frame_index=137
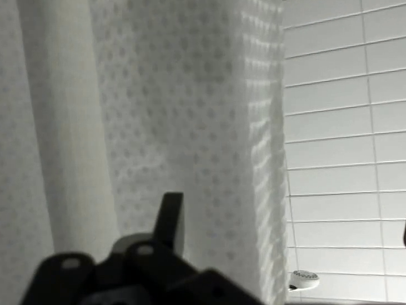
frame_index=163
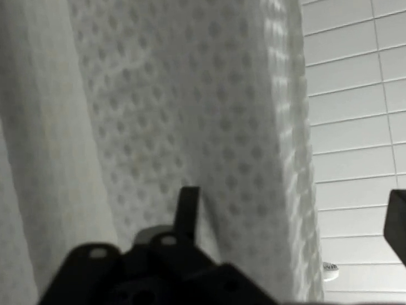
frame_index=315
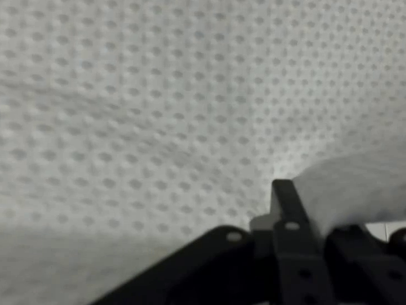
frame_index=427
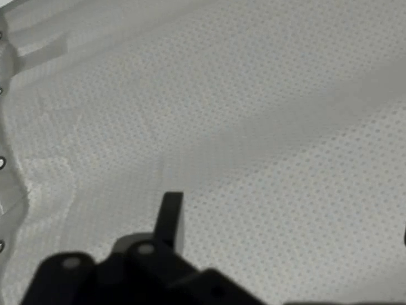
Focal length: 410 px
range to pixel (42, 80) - 0.564 metres
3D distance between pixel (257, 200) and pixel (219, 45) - 0.208 metres
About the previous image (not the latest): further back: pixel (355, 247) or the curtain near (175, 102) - the curtain near (175, 102)
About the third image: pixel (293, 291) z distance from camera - 0.088 metres
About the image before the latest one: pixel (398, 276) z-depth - 0.093 metres
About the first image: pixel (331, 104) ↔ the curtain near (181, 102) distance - 0.978 metres
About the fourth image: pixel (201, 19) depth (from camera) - 0.502 metres
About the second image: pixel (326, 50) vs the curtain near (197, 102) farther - pixel (326, 50)
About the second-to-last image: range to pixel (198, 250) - 0.111 metres
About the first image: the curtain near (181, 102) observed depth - 0.177 metres
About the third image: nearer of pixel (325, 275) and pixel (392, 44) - pixel (325, 275)
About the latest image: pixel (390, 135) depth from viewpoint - 0.363 metres
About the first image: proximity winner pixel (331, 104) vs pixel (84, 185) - pixel (84, 185)
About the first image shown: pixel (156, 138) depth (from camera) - 0.193 metres
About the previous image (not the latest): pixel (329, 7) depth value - 0.223 metres
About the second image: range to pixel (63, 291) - 0.095 metres
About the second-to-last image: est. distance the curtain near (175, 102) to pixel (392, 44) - 0.128 metres
